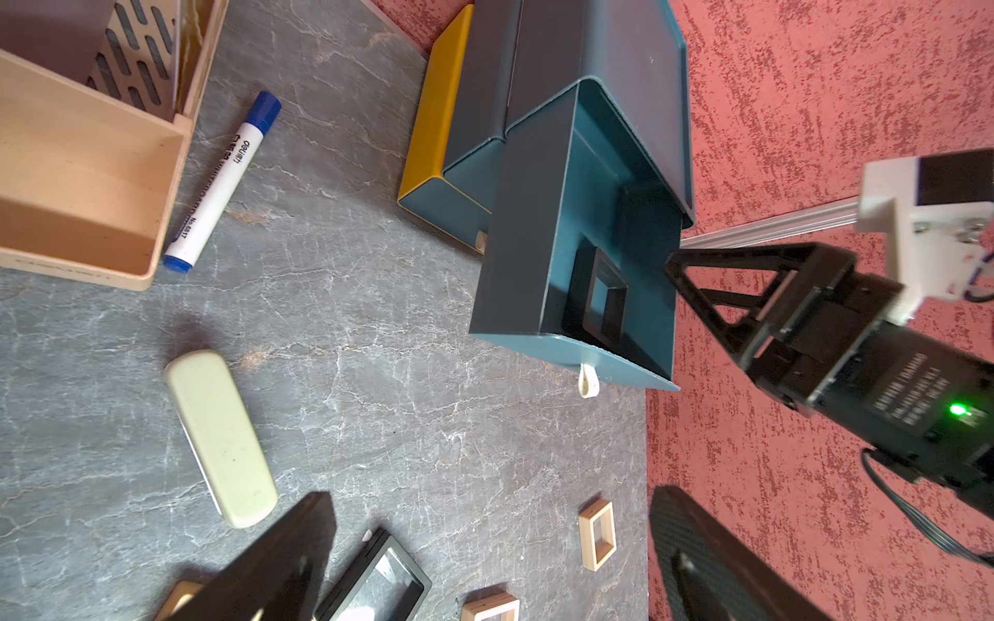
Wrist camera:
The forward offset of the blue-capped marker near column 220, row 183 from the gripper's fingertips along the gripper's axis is 7.5 inches.
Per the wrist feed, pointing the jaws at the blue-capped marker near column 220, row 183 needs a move up.
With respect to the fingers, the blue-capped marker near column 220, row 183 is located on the left.
